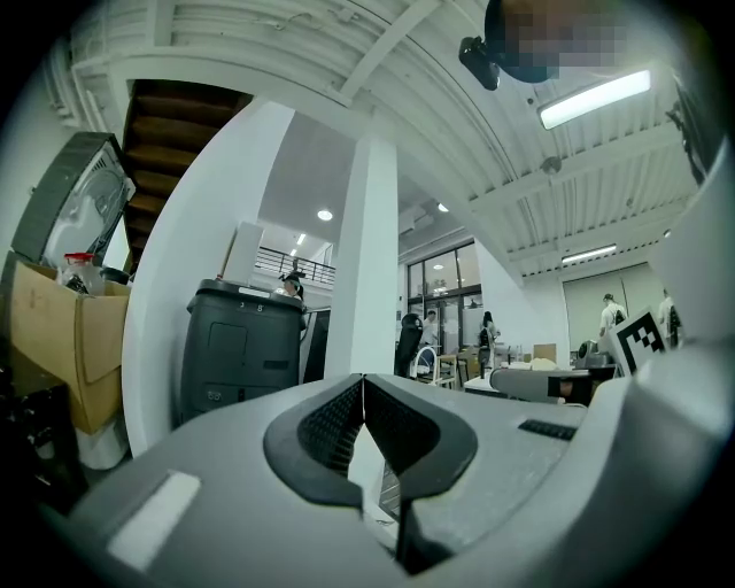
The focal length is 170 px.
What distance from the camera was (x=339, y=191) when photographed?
14.510ft

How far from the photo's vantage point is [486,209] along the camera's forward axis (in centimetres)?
195.5

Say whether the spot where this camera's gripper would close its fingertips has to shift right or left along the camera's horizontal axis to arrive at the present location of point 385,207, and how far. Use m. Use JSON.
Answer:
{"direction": "right", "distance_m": 0.082}

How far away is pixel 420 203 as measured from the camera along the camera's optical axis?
488.3 centimetres

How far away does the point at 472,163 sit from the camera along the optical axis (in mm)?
1488

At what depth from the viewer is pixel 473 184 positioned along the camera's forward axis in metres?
1.758

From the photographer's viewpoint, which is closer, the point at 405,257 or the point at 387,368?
the point at 387,368

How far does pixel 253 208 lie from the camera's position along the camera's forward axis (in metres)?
2.090

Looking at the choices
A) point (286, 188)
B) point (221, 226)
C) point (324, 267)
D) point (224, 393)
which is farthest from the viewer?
point (324, 267)

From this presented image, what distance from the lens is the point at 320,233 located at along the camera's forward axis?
6.223 meters

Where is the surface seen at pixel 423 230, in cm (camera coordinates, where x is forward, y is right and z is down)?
(611.9, 208.3, -230.6)

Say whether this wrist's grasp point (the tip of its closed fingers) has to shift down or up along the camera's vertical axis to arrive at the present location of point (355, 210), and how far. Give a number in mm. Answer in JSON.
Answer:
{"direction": "up", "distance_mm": 463}

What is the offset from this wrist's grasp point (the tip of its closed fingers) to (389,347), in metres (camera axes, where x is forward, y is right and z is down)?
(0.579, 0.084, 0.176)

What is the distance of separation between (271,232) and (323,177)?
2847mm

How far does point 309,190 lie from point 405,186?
270.5 centimetres

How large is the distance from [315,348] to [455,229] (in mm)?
6555

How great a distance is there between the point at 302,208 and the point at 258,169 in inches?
149.89

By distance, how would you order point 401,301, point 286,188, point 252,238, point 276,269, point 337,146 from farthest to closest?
point 401,301 → point 276,269 → point 286,188 → point 337,146 → point 252,238

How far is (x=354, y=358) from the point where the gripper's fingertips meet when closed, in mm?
511

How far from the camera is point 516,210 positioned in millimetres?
2056

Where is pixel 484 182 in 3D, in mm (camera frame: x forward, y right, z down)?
(1694, 1441, -1361)

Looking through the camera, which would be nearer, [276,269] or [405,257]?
[276,269]

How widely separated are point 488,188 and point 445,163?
75.7cm

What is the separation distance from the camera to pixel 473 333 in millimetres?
5368

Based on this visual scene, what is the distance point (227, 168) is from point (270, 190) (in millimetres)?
4571

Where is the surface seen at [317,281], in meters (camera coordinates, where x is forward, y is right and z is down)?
(6.224, -1.838, -0.361)

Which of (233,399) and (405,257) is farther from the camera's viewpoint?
(405,257)
